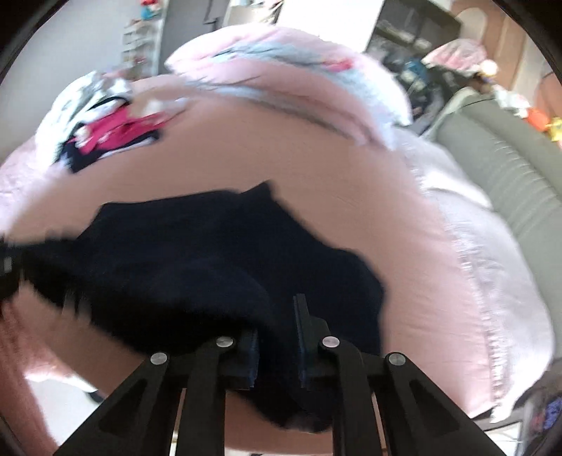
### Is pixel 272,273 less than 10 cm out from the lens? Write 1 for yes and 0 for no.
0

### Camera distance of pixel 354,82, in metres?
Approximately 0.552 m.

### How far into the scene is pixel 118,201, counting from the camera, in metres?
Approximately 0.258 m.

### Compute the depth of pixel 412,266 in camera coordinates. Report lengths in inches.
Approximately 12.9 in.

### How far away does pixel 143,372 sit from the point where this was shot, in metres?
Approximately 0.055 m.

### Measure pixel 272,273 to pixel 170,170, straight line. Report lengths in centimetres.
Approximately 26.1 cm.

